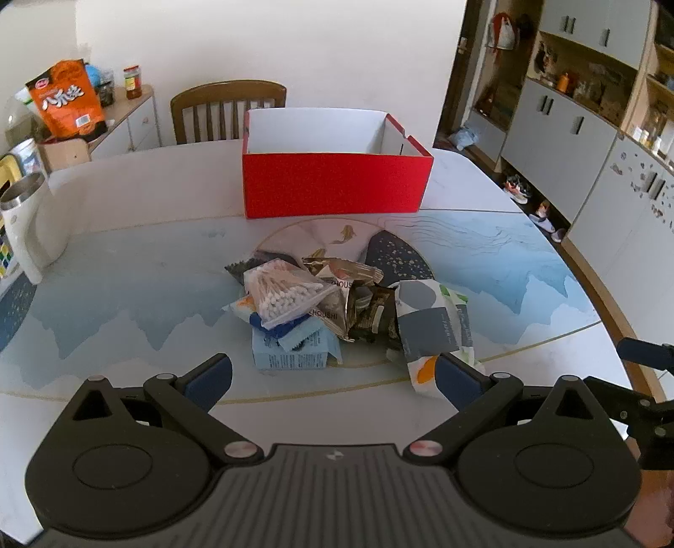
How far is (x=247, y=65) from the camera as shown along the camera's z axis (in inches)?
39.69

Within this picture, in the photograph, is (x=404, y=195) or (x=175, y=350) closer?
(x=175, y=350)

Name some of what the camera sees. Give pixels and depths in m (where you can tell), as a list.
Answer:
- orange snack bag (67, 100)
- patterned tissue pack (433, 328): 0.286 m
- open red box (337, 185): 0.447 m
- white mug (25, 227)
- wooden chair (228, 109): 1.104 m
- pale blue carton (290, 353): 0.284 m

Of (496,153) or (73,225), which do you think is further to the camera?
(496,153)

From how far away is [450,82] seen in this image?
2.623 m

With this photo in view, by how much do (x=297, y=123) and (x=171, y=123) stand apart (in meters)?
0.918

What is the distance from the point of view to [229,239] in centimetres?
42.8

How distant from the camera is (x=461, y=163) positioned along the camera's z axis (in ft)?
2.331

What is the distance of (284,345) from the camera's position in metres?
0.278

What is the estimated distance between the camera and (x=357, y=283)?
0.346 metres

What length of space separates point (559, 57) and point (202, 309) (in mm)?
3086

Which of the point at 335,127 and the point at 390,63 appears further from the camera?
the point at 390,63

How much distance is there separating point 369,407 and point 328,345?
7.3cm

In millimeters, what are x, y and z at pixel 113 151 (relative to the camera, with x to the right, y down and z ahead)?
(-660, -387, 722)

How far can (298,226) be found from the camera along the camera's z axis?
1.515 feet

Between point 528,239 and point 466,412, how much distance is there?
0.574 m

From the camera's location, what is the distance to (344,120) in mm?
572

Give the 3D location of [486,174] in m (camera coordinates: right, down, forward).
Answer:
(1.385, -0.956, 2.495)
